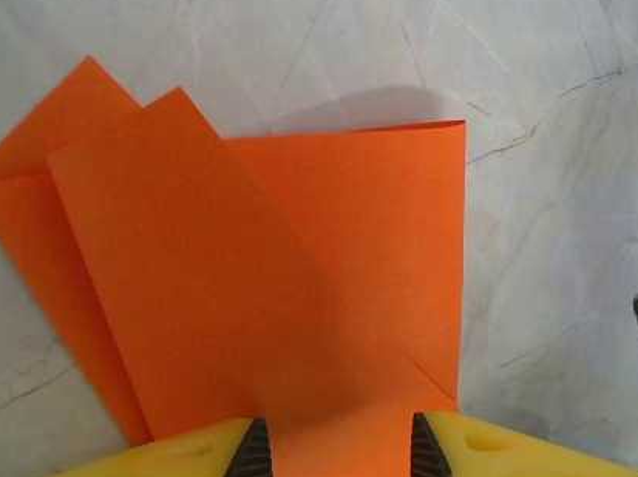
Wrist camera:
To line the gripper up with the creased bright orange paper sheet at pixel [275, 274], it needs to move 0.009 m to the left.
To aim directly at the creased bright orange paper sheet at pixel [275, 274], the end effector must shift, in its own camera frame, up.
